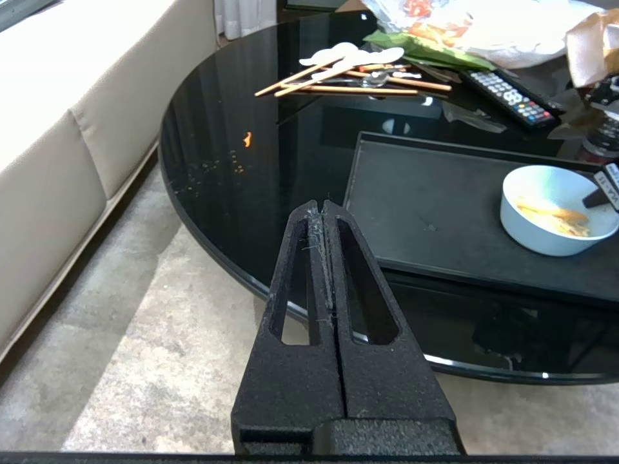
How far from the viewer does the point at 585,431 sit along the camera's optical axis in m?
0.811

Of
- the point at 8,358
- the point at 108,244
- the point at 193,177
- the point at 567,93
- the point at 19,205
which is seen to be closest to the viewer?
the point at 193,177

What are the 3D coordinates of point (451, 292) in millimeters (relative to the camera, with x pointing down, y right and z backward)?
(67, 154, -474)

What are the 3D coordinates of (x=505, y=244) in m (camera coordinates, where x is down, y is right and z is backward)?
(0.016, 0.231, -0.521)

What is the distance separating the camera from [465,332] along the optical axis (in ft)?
1.437

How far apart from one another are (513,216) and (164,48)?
1.024 metres

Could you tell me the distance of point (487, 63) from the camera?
805 mm

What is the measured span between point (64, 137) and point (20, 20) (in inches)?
19.52

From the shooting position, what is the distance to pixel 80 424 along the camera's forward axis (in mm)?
786

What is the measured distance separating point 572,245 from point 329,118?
407 mm

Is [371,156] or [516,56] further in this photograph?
[516,56]

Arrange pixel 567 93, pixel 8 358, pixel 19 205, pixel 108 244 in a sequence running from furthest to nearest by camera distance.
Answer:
pixel 108 244 > pixel 8 358 > pixel 567 93 > pixel 19 205

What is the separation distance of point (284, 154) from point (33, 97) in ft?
1.831

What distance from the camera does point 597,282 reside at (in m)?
0.484

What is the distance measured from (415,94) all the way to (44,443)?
3.084ft

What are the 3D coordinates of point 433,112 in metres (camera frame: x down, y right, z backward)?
(-0.203, 0.211, -0.749)

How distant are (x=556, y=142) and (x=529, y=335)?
391mm

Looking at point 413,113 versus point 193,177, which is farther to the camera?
point 413,113

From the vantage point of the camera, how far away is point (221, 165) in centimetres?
62.8

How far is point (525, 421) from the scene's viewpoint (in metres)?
0.819

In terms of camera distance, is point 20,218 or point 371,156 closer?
point 371,156

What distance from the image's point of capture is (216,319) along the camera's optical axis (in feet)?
3.138

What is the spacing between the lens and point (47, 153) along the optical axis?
0.777 metres
